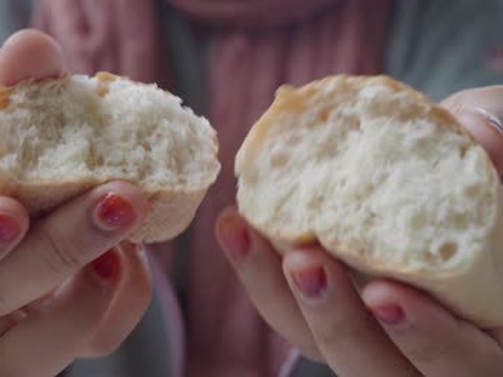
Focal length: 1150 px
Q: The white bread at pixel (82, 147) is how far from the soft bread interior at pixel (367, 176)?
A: 3.3 inches
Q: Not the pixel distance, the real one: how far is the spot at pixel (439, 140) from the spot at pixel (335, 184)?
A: 1.3 inches
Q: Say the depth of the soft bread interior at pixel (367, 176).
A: 13.2 inches
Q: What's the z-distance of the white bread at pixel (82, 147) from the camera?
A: 13.4 inches
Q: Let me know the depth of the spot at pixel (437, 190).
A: 12.9 inches
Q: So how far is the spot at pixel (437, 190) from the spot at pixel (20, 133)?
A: 4.8 inches
